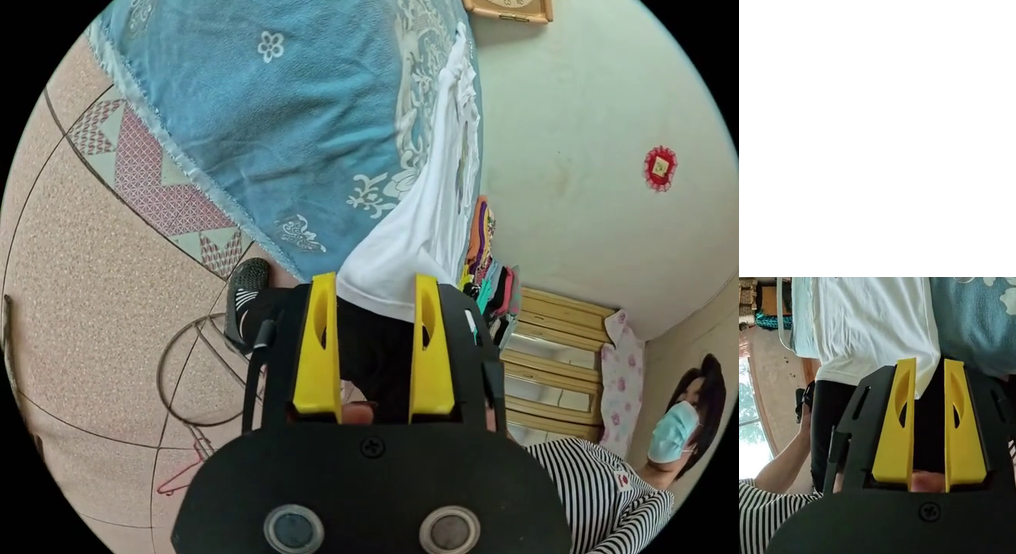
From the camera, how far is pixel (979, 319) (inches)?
6.5 in

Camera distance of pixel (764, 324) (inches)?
100.8 in

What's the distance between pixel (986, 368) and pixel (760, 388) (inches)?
151.1 in

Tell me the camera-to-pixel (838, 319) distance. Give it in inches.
19.4 in

